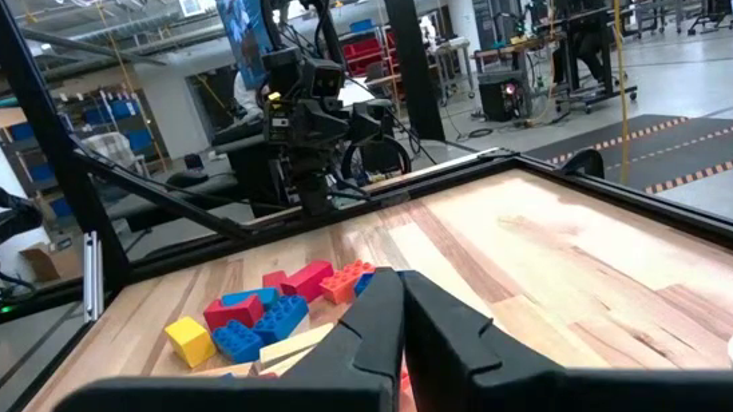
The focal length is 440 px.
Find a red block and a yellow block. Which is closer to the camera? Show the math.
Red block: at (302, 282), depth ≈ 51.0 cm
Yellow block: at (189, 336), depth ≈ 45.5 cm
Comparison: 45.5 < 51.0
Closer: yellow block
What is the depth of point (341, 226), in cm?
74.1
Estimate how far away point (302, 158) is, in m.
0.706
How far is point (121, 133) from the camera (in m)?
4.651
